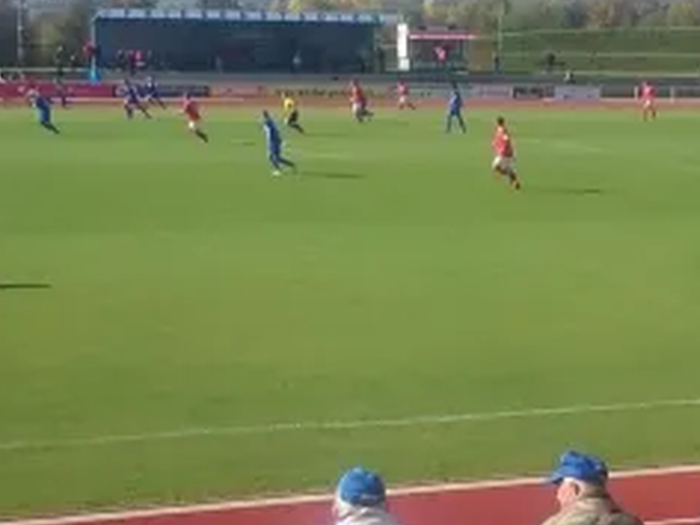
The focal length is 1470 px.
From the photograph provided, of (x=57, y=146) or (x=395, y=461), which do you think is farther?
(x=57, y=146)

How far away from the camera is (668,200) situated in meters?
29.2

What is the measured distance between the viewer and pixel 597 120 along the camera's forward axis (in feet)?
191

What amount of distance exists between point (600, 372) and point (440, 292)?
4702 mm

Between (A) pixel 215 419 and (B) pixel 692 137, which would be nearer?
(A) pixel 215 419

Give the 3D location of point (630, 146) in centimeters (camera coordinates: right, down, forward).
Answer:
(842, -346, 4348)

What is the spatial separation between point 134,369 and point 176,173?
20093 mm

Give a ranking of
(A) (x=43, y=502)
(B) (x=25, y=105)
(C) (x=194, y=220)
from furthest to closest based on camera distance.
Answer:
(B) (x=25, y=105) → (C) (x=194, y=220) → (A) (x=43, y=502)

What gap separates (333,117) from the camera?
58263 mm

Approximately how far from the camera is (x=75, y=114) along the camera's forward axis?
196 feet

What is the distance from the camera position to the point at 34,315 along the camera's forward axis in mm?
17737

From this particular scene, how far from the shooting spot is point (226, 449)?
12.4 meters

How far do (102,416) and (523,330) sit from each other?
17.7 feet

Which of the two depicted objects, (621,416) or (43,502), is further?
(621,416)

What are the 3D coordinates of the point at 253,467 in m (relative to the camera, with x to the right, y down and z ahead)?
(-0.75, 1.61, 11.90)

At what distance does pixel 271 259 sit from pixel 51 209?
7.38 m

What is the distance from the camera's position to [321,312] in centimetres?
1788

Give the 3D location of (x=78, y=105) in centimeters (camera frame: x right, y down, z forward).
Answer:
(-1210, -710, 6730)

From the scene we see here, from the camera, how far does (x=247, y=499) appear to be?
36.6 ft

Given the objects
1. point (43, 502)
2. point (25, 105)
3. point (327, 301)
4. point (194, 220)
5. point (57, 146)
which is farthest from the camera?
point (25, 105)

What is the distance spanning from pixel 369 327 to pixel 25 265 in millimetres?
6527

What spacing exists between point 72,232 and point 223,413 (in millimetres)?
11940

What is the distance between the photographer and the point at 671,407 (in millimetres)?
13468
